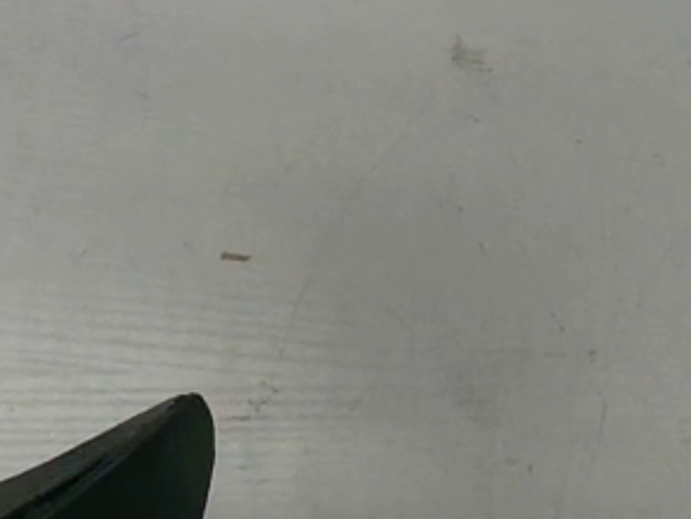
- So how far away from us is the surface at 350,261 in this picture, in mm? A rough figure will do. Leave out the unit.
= 368
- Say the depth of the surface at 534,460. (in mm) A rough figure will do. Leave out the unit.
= 362
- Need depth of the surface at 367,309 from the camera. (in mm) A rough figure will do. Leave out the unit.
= 365
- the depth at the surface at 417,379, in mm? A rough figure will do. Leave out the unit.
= 362
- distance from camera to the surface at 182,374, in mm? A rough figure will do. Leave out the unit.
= 347
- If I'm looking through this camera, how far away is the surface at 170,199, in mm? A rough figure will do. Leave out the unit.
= 362
